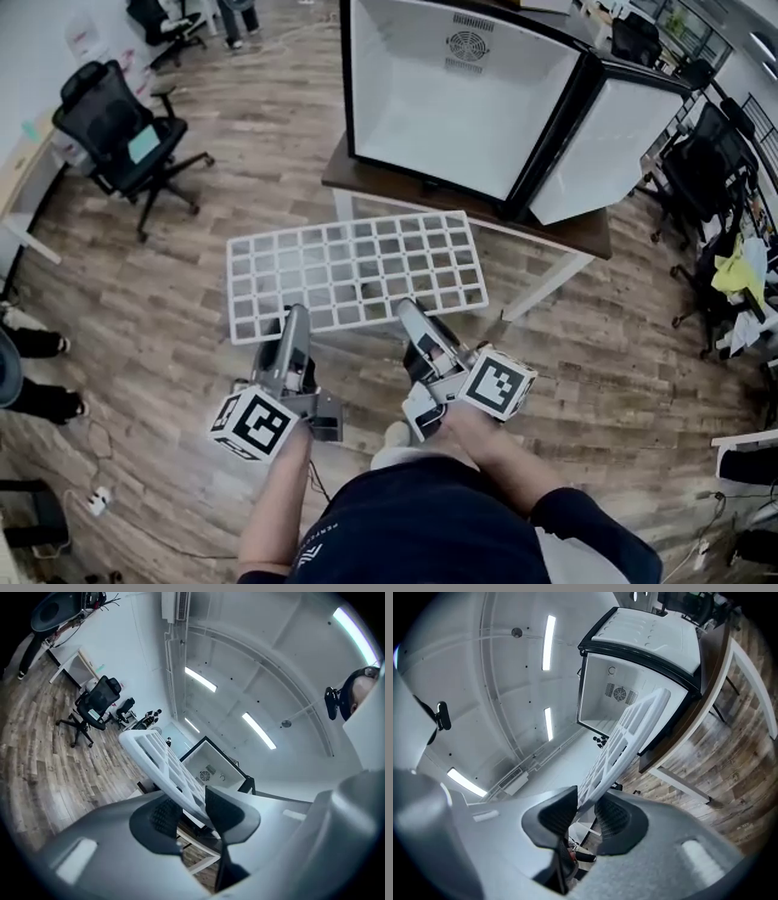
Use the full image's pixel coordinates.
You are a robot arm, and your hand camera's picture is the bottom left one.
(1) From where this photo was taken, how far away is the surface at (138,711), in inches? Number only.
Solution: 134.4
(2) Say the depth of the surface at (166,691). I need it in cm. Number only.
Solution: 372.0
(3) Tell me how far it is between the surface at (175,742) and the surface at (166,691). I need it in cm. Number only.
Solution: 277.4
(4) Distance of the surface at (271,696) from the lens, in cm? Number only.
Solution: 177.4
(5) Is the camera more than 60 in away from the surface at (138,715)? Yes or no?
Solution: yes
